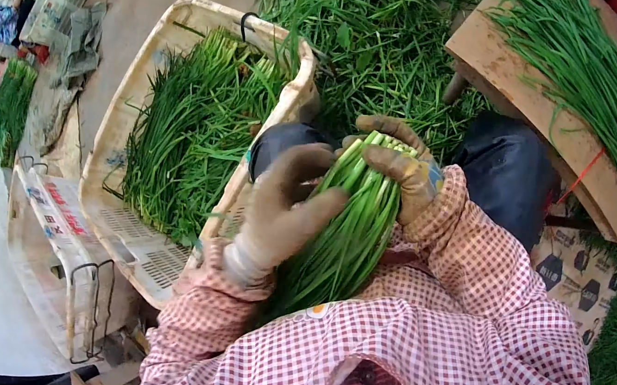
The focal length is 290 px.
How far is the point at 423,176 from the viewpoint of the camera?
10.09 inches

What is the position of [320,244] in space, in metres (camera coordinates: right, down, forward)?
(0.014, 0.059, 0.317)

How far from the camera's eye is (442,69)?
0.702 m

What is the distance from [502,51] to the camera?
1.141ft

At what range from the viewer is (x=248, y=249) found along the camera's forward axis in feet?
0.880

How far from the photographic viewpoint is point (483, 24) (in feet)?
1.161

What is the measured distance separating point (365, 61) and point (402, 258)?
0.533 m

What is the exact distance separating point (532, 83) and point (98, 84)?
5.733 ft

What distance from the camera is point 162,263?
71.0cm

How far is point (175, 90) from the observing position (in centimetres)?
68.6

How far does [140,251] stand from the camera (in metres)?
0.691

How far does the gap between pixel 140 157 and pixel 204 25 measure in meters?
0.439

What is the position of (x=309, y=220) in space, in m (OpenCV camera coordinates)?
(0.001, 0.024, 0.247)

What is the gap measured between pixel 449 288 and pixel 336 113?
1.958 feet

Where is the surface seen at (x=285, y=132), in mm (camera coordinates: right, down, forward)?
(-37, -94, 437)

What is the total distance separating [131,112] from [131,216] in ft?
1.123

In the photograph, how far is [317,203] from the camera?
0.800 feet

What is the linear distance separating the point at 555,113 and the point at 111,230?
3.460 ft
